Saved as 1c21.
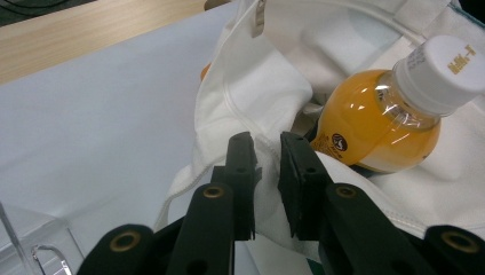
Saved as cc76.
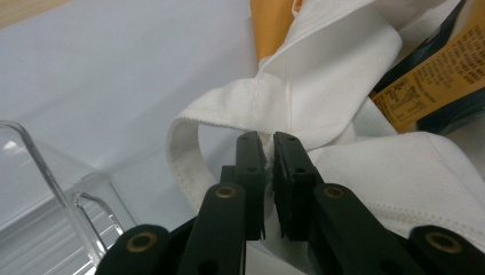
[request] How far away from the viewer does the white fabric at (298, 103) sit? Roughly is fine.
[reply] Approximately 0.14 meters
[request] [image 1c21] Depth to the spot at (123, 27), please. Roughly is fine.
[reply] Approximately 0.31 meters
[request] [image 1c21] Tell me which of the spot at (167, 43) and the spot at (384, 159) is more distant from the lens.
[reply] The spot at (167, 43)
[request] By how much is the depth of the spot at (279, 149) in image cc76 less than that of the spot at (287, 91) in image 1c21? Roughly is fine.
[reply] 0.07 meters
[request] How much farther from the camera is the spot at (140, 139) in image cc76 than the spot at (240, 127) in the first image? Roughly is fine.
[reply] 0.04 meters
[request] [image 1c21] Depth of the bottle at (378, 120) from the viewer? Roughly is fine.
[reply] Approximately 0.12 meters
